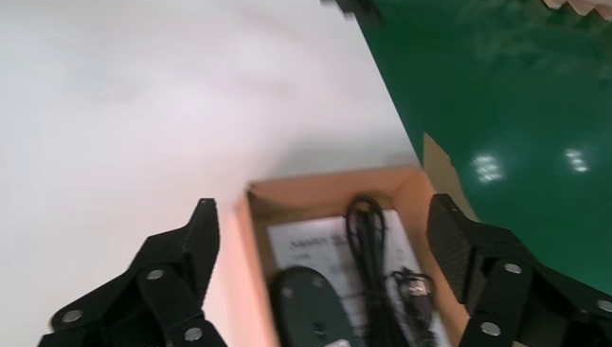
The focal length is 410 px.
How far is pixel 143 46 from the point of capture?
1.393ft

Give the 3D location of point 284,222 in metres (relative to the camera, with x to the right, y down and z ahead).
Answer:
(-0.020, 0.046, 0.383)

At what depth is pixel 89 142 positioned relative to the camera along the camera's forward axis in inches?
13.76

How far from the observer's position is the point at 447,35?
7.441 feet

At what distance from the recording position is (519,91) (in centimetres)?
226.1

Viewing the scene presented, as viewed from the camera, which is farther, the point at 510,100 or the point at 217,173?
the point at 510,100

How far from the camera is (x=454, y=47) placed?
2.23 meters

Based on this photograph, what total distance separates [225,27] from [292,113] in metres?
0.13

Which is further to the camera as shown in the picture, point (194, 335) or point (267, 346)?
point (267, 346)

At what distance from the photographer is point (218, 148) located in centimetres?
40.1

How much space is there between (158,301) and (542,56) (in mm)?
2991

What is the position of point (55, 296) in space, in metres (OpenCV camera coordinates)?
(-0.176, 0.086, 0.281)

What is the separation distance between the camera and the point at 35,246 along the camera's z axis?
292 millimetres

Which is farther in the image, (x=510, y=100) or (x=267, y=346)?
(x=510, y=100)

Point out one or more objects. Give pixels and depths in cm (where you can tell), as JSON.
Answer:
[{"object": "box", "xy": [331, 184], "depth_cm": 37.7}, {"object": "cable", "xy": [369, 248]}]

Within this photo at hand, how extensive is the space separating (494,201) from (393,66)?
2.453 feet

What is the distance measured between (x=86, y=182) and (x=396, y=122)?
1.187ft

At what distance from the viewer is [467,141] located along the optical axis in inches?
73.89
